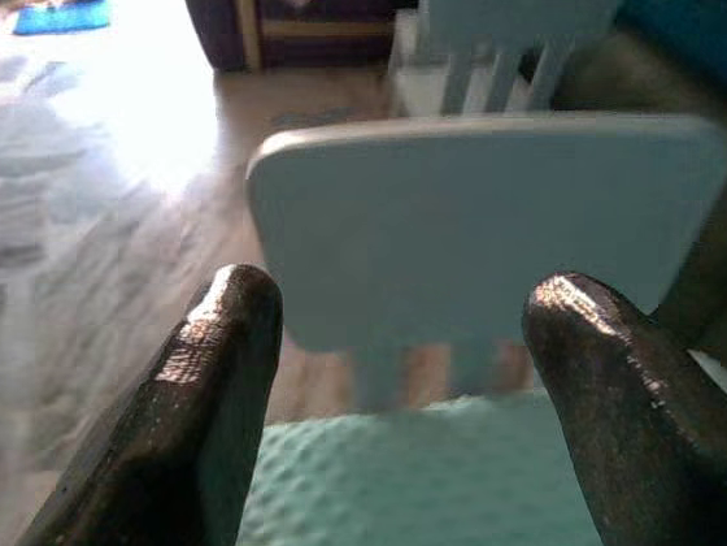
The pillow at (432,498) or the point at (621,407): which one is farther away from the camera?
pillow at (432,498)
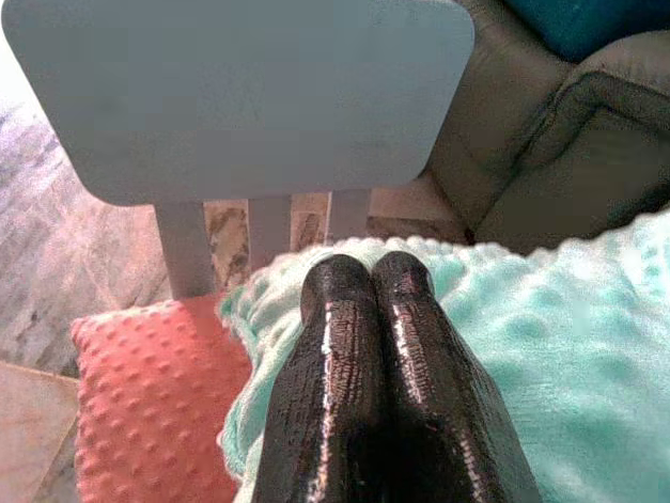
The orange dimpled cushion at (141,399) or the point at (266,200): which one is farther away from the camera?
point at (266,200)
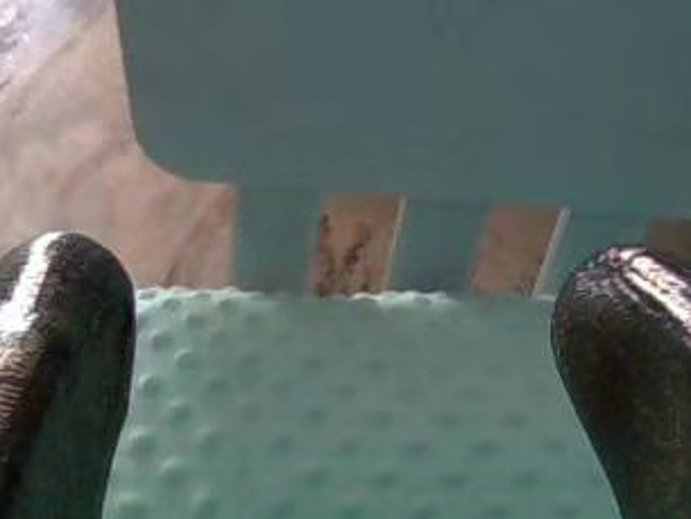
The point at (544,41) or the point at (630,468): which one is farther away from the camera?
point at (544,41)
